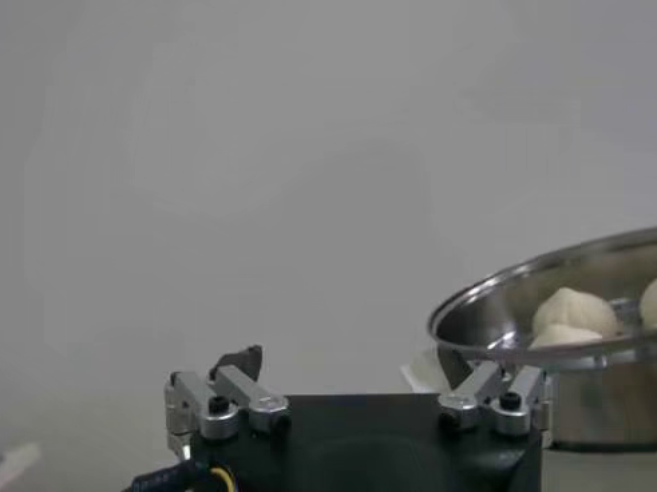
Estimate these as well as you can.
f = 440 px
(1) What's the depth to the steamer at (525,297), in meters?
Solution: 0.501 m from the camera.
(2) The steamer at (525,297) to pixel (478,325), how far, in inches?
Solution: I get 2.9 in.
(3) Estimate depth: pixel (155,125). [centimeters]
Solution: I'd say 66.5 cm.
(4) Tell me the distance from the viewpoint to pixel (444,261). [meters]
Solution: The depth is 0.672 m.
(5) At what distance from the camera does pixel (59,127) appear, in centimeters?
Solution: Around 66.6 cm.
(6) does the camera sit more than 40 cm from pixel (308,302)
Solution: Yes
